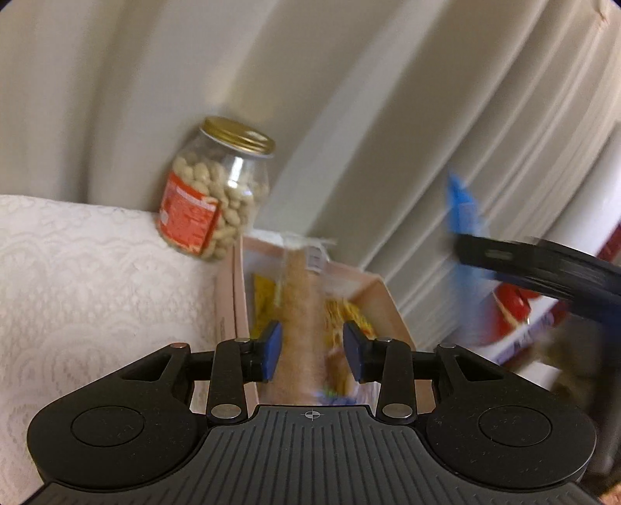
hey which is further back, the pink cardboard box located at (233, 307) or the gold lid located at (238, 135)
The gold lid
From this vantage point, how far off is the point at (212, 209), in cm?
Around 28.3 centimetres
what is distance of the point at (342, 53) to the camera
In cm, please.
Around 27.8 centimetres
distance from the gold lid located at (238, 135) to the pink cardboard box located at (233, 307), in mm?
Around 171 millimetres
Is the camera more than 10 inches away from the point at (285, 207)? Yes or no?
Yes
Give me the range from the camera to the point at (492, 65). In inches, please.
Around 11.1 inches
